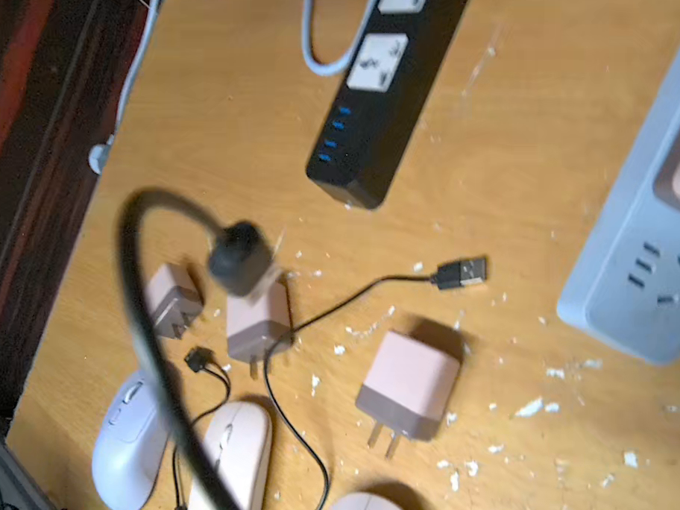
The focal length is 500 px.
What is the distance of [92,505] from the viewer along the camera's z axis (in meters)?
0.415

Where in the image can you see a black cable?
[137, 299]

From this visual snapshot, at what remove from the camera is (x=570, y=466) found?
22.1 centimetres

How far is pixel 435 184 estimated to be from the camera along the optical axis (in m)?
0.313

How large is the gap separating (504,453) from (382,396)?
65 millimetres

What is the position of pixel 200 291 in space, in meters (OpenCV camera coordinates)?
(-0.117, 0.030, 0.417)

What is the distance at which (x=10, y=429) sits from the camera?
1.791 feet

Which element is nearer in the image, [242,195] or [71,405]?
[242,195]

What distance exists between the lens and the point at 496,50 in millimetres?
320

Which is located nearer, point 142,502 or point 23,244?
point 142,502

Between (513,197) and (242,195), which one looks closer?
(513,197)

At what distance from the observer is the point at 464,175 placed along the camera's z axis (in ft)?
0.997

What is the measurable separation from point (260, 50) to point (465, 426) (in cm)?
35.8

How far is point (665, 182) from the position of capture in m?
0.191

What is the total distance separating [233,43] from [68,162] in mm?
289

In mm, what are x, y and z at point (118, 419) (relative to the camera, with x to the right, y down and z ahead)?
(-172, 120, 372)

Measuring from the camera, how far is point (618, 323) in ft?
0.645

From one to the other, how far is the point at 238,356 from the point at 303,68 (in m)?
0.226
